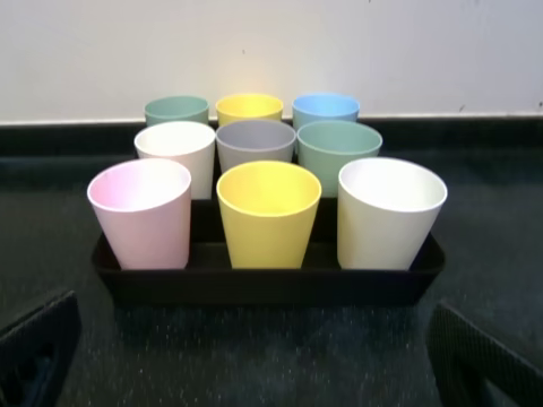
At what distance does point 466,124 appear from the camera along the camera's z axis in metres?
0.499

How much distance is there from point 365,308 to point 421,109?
31.4cm

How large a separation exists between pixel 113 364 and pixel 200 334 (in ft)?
0.201

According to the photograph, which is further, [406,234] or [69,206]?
[69,206]

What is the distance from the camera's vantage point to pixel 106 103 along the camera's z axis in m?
0.451

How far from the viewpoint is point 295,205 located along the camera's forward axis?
0.292 m

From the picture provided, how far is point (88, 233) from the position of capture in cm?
34.6

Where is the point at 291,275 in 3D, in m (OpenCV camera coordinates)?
(0.013, 0.051, 0.263)

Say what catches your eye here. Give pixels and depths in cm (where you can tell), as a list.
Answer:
- cups (268, 213)
- black tray (265, 285): 26.8 cm

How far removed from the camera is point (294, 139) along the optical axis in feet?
1.110

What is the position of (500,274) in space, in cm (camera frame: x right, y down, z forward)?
(18.9, 5.9, 32.3)

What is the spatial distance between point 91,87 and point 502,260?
47.9 centimetres

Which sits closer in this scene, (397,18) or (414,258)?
(414,258)

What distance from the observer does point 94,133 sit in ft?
1.493

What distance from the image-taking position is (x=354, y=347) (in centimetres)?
25.7

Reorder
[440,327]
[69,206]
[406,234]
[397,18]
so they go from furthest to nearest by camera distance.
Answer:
[397,18], [69,206], [406,234], [440,327]

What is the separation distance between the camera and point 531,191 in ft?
1.438

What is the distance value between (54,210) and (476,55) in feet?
1.715
